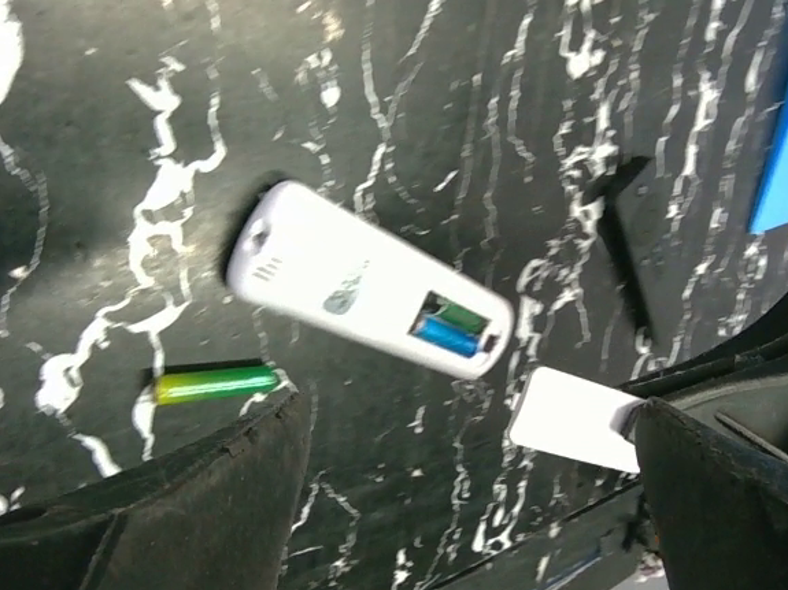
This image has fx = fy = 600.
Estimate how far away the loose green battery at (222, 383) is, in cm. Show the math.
Real size ≈ 4.3 cm
Opposite edges: (154, 390), (277, 378)
Size in the image = √((277 − 154)² + (390 − 378)²) = 124 px
Depth = focal length × real size ÷ size in the image = 600 × 4.3 ÷ 124 = 20.8 cm
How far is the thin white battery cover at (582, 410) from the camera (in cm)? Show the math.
Real size ≈ 2.8 cm
Opposite edges: (570, 459), (590, 380)
Size in the image = √((590 − 570)² + (459 − 380)²) = 81 px
Depth = focal length × real size ÷ size in the image = 600 × 2.8 ÷ 81 = 20.7 cm
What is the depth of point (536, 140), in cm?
28.7
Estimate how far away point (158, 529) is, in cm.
8.0
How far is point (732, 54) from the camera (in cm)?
37.3
